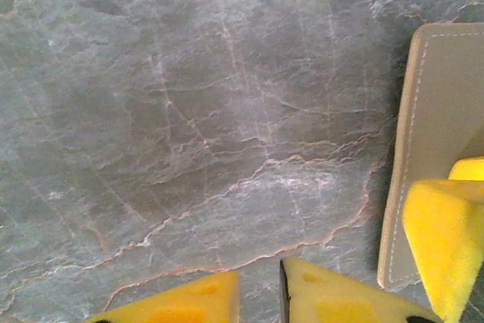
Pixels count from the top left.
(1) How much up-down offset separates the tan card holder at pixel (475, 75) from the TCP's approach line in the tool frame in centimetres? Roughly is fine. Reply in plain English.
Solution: Aligning the fingers with the tan card holder, as seen in the wrist camera, takes a vertical move of 4 cm up.
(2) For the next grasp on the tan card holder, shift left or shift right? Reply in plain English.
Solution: Relative to the end effector, the tan card holder falls on the right.
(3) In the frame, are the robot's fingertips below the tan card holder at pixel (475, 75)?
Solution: Yes.
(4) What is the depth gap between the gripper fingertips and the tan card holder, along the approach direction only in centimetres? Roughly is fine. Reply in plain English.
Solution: The forward offset of the tan card holder from the gripper's fingertips along the gripper's pointing direction is 6 cm.
